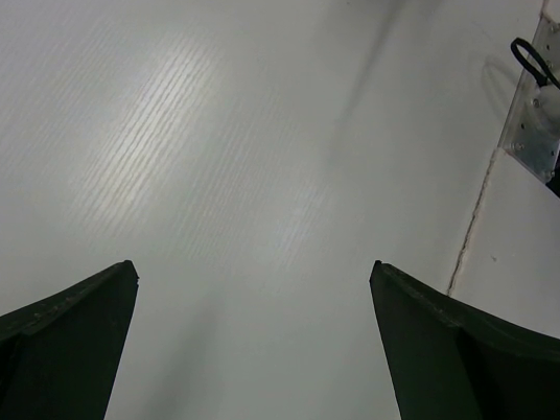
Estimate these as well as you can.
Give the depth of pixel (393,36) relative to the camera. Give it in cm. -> 42 centimeters.
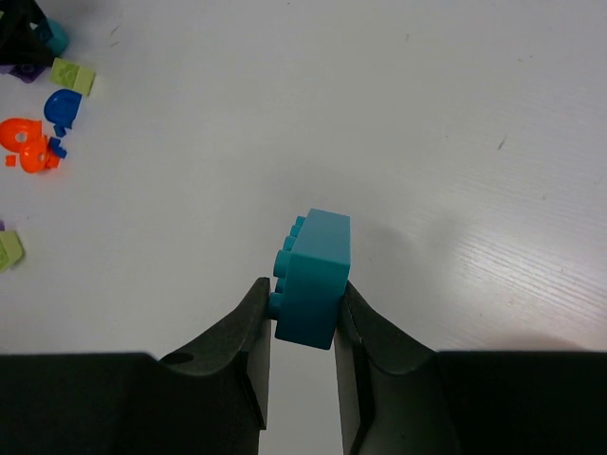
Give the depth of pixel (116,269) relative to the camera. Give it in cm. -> 45 centimeters.
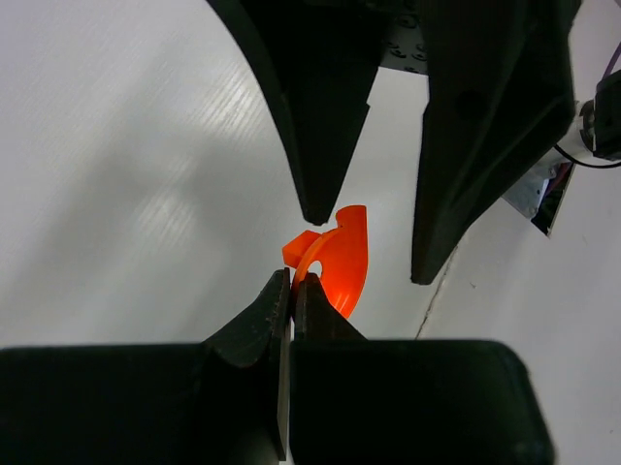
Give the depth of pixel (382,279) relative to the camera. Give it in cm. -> 42 centimeters.
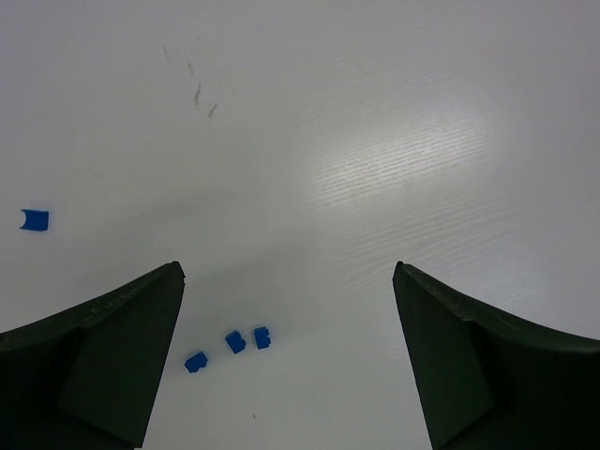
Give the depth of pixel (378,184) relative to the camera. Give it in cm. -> 31 centimeters.
